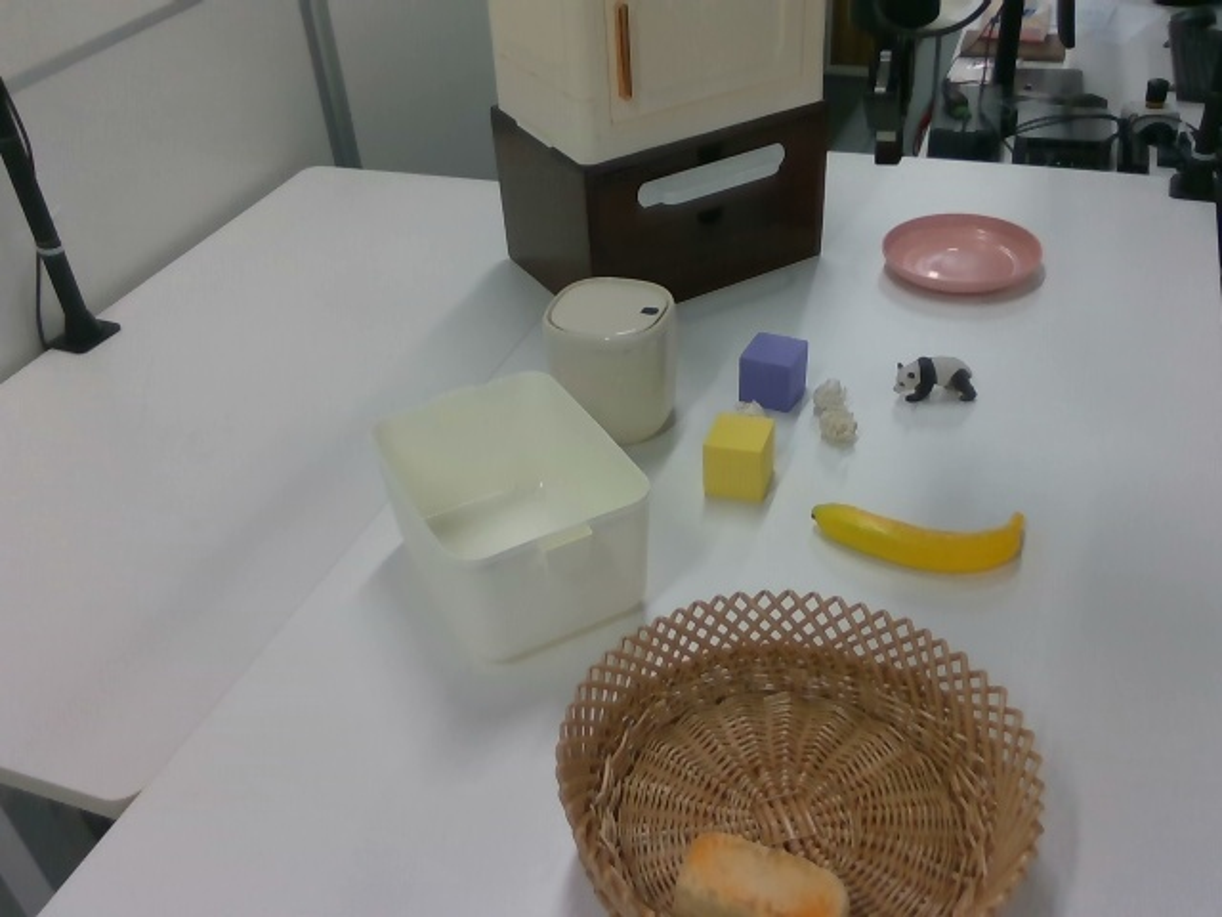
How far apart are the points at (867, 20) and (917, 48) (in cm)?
6.6
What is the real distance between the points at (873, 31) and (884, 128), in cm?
9.6
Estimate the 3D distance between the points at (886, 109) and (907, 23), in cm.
6.9
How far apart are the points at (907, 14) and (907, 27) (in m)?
0.011
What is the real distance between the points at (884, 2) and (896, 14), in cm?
1.3
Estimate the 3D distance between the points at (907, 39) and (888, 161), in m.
0.107
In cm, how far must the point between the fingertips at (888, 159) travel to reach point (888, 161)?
0.8
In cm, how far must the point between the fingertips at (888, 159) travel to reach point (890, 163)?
0.8
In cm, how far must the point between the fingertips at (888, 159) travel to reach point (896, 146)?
2.0
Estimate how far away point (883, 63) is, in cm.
95.8
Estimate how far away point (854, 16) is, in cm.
95.8
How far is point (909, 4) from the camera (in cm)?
92.8
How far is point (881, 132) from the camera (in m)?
1.023
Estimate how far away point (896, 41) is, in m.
0.947
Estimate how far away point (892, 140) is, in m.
1.024
